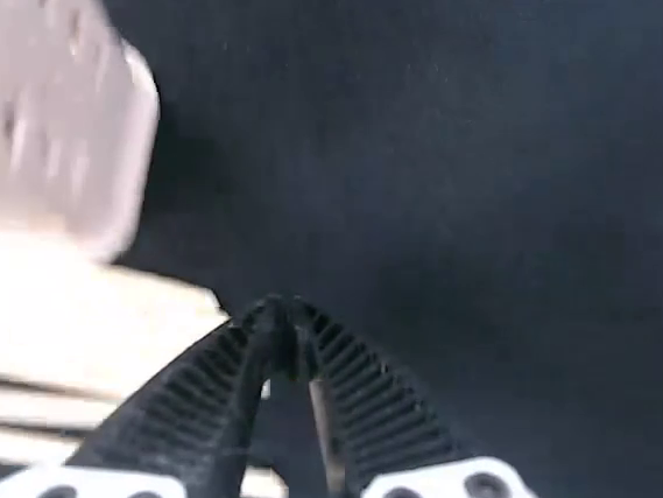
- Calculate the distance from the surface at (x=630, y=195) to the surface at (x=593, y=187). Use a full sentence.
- The surface at (x=593, y=187) lies at a distance from the surface at (x=630, y=195) of about 14 millimeters.
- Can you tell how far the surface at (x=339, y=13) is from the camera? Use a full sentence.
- The distance between the lens and the surface at (x=339, y=13) is 189 millimeters.
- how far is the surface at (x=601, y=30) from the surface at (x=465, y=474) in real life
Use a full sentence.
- Going straight from the surface at (x=465, y=474) to the surface at (x=601, y=30) covers 180 millimeters.
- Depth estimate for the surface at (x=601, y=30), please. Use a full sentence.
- The estimated depth of the surface at (x=601, y=30) from the camera is 195 millimeters.
